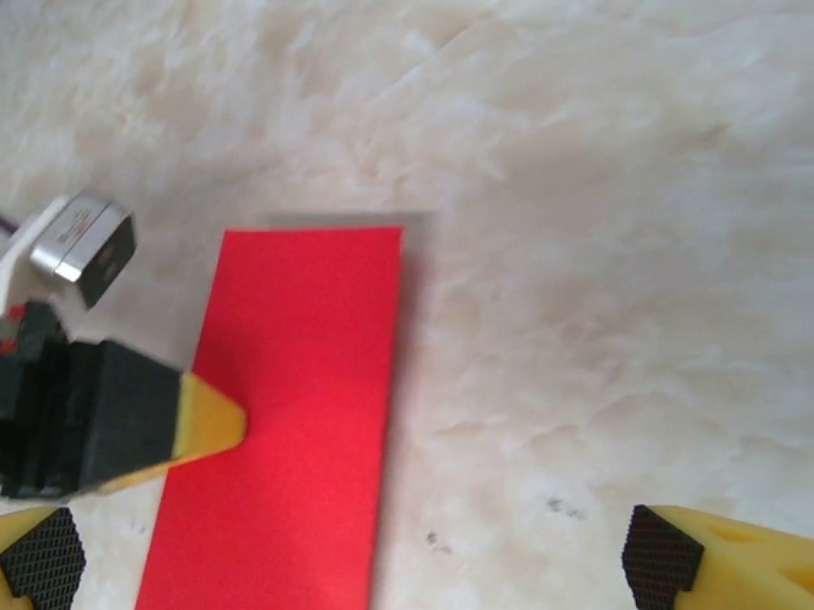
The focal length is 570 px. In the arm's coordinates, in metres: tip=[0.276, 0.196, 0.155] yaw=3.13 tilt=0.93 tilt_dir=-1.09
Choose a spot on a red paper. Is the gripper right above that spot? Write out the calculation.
Red paper: at (258, 565)
Going straight down, the gripper lands at: (564, 522)
Error right in the picture ≈ -0.119 m
Error up in the picture ≈ -0.016 m
Picture right, in the arm's axes = (cos(yaw), sin(yaw)) = (cos(3.13), sin(3.13)) = (-1.000, 0.012)
Picture up, in the arm's axes = (-sin(yaw), cos(yaw)) = (-0.012, -1.000)
Move = error right × picture right + error up × picture up = -0.119 × (-1.000, 0.012) + (-0.016) × (-0.012, -1.000) = (0.119, 0.015) m
Target = tip + move = (0.276, 0.196) + (0.119, 0.015) = (0.395, 0.211) m
Length of the move = √(0.119² + 0.015²) = 0.120 m
Lined up (within 0.02 m)? 0.120 ≥ 0.02, so no
